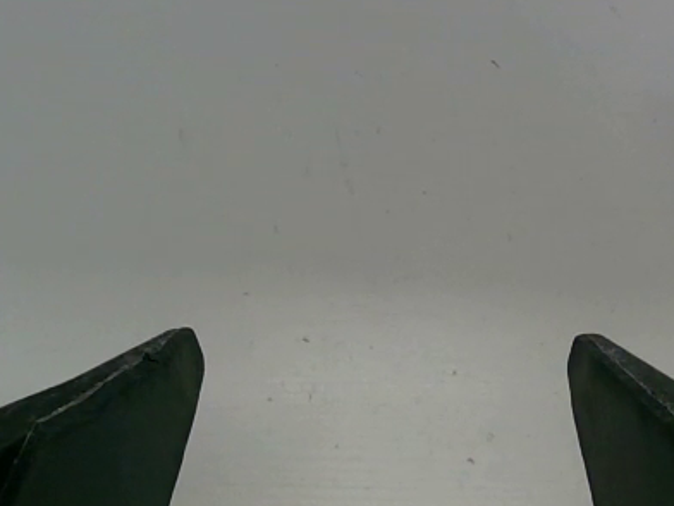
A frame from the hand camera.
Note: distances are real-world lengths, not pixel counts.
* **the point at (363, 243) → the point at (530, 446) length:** 16.9 cm
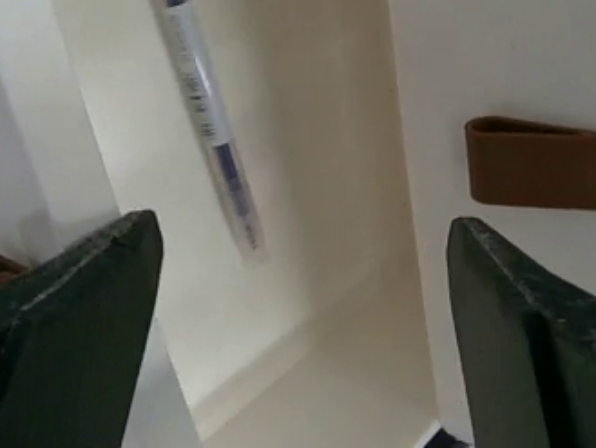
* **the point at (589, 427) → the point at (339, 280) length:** 26.0 cm
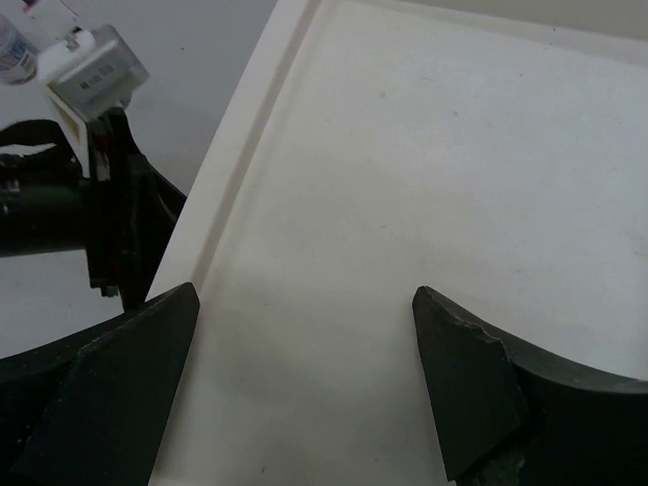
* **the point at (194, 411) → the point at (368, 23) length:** 18.4 cm
